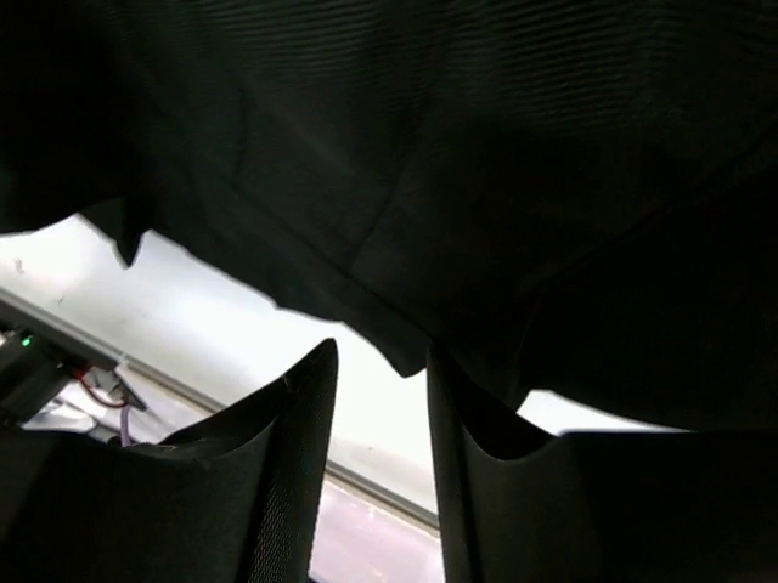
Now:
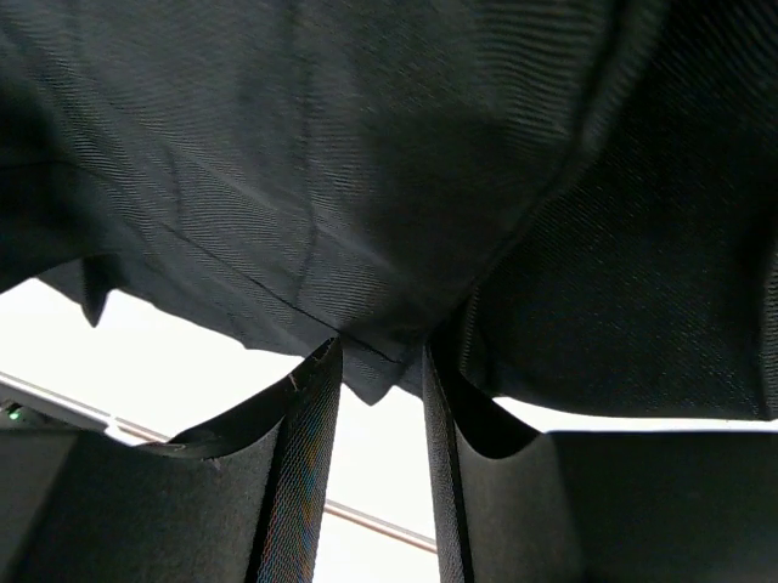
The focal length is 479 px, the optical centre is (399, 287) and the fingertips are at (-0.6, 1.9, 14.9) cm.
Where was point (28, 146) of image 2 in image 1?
[92, 72]
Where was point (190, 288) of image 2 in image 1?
[231, 240]
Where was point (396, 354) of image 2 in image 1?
[442, 334]
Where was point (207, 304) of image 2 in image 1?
[245, 258]
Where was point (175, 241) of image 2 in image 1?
[227, 191]
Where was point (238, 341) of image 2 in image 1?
[271, 300]
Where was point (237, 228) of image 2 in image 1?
[301, 188]
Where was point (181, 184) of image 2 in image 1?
[249, 133]
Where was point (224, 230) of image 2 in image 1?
[285, 187]
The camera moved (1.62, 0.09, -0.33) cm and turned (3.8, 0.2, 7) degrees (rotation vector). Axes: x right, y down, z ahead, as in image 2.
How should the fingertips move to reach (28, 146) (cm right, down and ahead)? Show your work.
In image 1: (92, 72)
Lens distortion: small
With the camera's turn undone = (92, 72) rotated by (-3.8, -0.2, -7) degrees = (76, 146)
Parallax in x = 76 - 28 = 48 px
Pixels from centre = 76 - 399 = -323 px
Depth = (focal length * move right - pixels from centre * move ahead) / parallax = (479 * 1.62 - (-323) * (-0.33)) / 48 = (775.98 - 106.59) / 48 = 669.39 / 48 = 13.9 cm
Right of the camera ~ -10.9 cm
Down from the camera ~ -4.2 cm
Offset = (right, down, depth) - fingertips = (-10.9, -4.2, 13.9) - (-0.6, 1.9, 14.9) = (-10.3, -6.1, -1.0) cm
Is that point where the fingertips would close? no
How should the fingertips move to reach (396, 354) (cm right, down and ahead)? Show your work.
In image 1: (442, 334)
Lens distortion: small
With the camera's turn undone = (442, 334) rotated by (-3.8, -0.2, -7) degrees = (448, 361)
Parallax in x = 448 - 396 = 52 px
Pixels from centre = 448 - 399 = 49 px
Depth = (focal length * move right - pixels from centre * move ahead) / parallax = (479 * 1.62 - 49 * (-0.33)) / 52 = (775.98 - (-16.17)) / 52 = 792.15 / 52 = 15.2 cm
Right of the camera = (x - centre x) * depth / focal length = (396 - 399) * 15.2 / 479 = -0.1 cm
Down from the camera = (y - centre y) * depth / focal length = (354 - 287) * 15.2 / 479 = 2.1 cm
Offset = (right, down, depth) - fingertips = (-0.1, 2.1, 15.2) - (-0.6, 1.9, 14.9) = (0.5, 0.2, 0.3) cm
Is that point where the fingertips would close? yes
